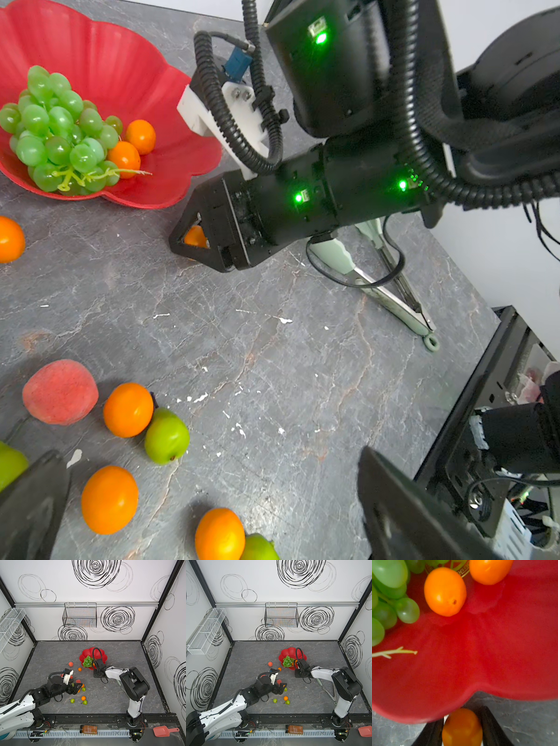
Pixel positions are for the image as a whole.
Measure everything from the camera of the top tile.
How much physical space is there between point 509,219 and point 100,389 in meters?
0.668

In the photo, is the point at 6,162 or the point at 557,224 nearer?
the point at 6,162

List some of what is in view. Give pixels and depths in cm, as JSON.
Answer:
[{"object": "loose fruits", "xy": [128, 409], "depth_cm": 19.0}]

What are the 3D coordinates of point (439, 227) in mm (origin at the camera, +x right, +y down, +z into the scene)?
(293, -94, 678)

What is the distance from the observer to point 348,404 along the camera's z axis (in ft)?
1.106

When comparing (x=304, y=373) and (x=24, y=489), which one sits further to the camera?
(x=304, y=373)

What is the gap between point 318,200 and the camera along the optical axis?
21.3 centimetres

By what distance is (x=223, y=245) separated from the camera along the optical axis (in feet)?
0.740

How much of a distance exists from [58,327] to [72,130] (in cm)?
14.4

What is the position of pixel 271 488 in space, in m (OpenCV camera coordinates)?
(-0.008, 0.155, 0.252)

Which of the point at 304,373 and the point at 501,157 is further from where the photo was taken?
the point at 304,373

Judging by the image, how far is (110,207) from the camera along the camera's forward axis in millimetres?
278

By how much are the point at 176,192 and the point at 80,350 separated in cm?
14.8

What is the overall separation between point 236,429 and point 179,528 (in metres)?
0.076

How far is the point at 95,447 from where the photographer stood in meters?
0.191

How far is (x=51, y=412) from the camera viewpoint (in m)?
0.157

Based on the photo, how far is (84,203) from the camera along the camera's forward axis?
264 millimetres

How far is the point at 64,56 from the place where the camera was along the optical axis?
0.301 metres
